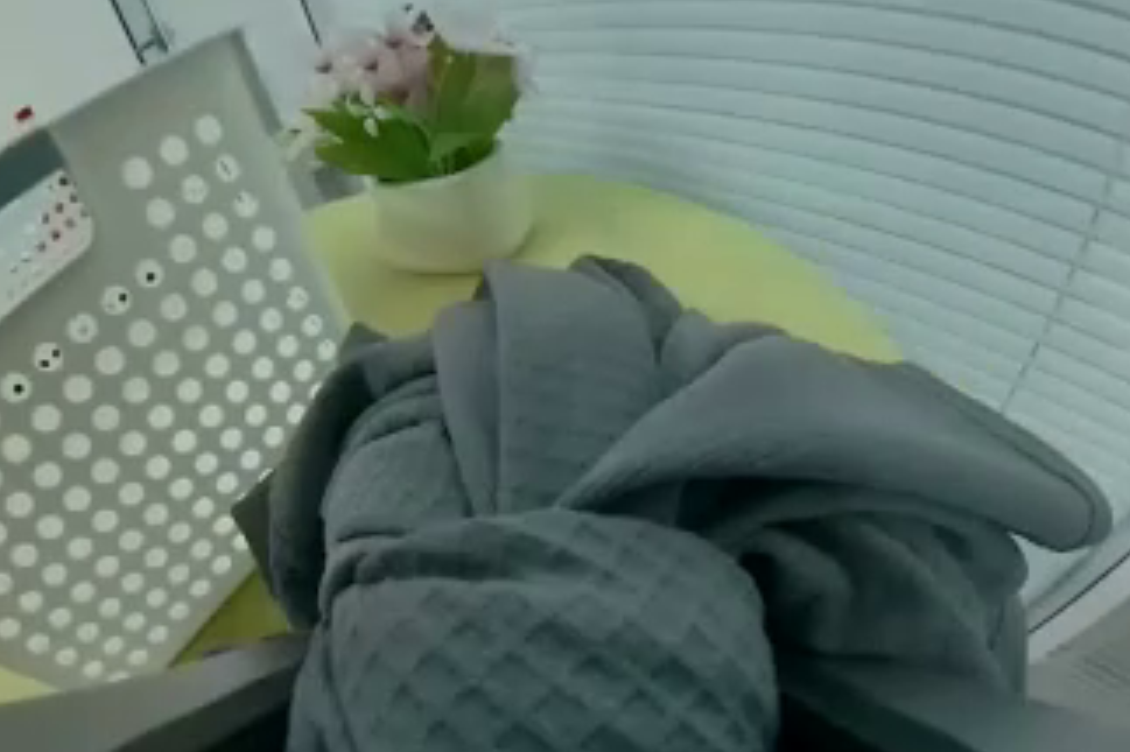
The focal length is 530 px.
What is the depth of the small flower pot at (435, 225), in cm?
42.7
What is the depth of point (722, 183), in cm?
43.5
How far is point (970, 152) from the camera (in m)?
0.27
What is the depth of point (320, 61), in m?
0.35
